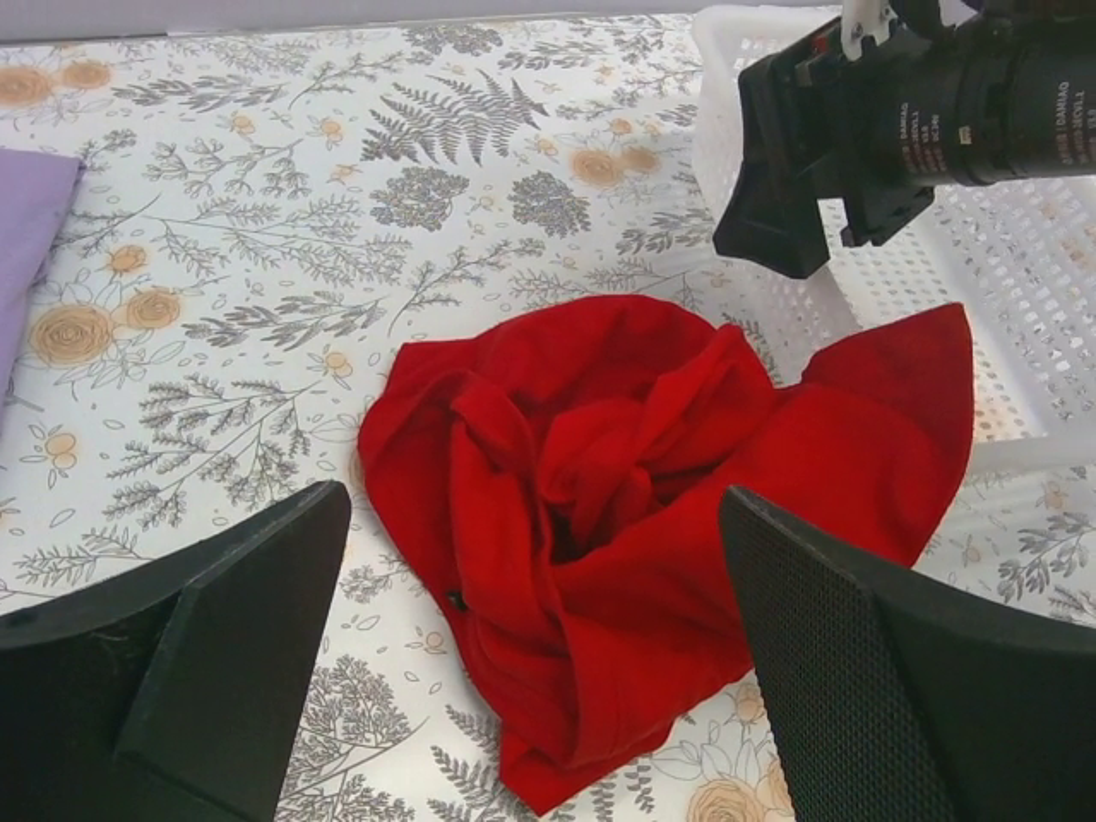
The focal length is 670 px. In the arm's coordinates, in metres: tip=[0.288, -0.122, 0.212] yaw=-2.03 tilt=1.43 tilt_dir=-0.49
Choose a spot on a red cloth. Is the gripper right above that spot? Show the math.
Red cloth: at (553, 454)
Spot straight below the gripper: (438, 667)
Error right in the picture ~ 0.035 m
Error up in the picture ~ 0.074 m
Picture right, in the arm's axes = (cos(yaw), sin(yaw)) = (cos(-2.03), sin(-2.03)) = (-0.443, -0.896)
Picture up, in the arm's axes = (-sin(yaw), cos(yaw)) = (0.896, -0.443)
Move = error right * picture right + error up * picture up = 0.035 * (-0.443, -0.896) + 0.074 * (0.896, -0.443) = (0.051, -0.064) m
New position = tip + move = (0.288, -0.122) + (0.051, -0.064) = (0.339, -0.186) m
Distance to move = sqrt(0.051**2 + (-0.064)**2) = 0.082 m
Lined up (within 0.02 m)? 0.082 >= 0.02, so no
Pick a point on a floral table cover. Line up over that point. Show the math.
Floral table cover: at (302, 204)
Spot straight below the gripper: (438, 667)
Error right in the picture ~ -0.111 m
Error up in the picture ~ 0.275 m
Picture right, in the arm's axes = (cos(yaw), sin(yaw)) = (cos(-2.03), sin(-2.03)) = (-0.443, -0.896)
Picture up, in the arm's axes = (-sin(yaw), cos(yaw)) = (0.896, -0.443)
Move = error right * picture right + error up * picture up = -0.111 * (-0.443, -0.896) + 0.275 * (0.896, -0.443) = (0.296, -0.022) m
New position = tip + move = (0.288, -0.122) + (0.296, -0.022) = (0.584, -0.144) m
Distance to move = sqrt(0.296**2 + (-0.022)**2) = 0.297 m
Lined up before moving (within 0.02 m)? 0.297 >= 0.02, so no
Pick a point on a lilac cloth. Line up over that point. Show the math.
Lilac cloth: at (36, 180)
Spot straight below the gripper: (438, 667)
Error right in the picture ~ -0.251 m
Error up in the picture ~ 0.245 m
Picture right, in the arm's axes = (cos(yaw), sin(yaw)) = (cos(-2.03), sin(-2.03)) = (-0.443, -0.896)
Picture up, in the arm's axes = (-sin(yaw), cos(yaw)) = (0.896, -0.443)
Move = error right * picture right + error up * picture up = -0.251 * (-0.443, -0.896) + 0.245 * (0.896, -0.443) = (0.331, 0.116) m
New position = tip + move = (0.288, -0.122) + (0.331, 0.116) = (0.619, -0.006) m
Distance to move = sqrt(0.331**2 + 0.116**2) = 0.351 m
Lined up before moving (within 0.02 m)? 0.351 >= 0.02, so no
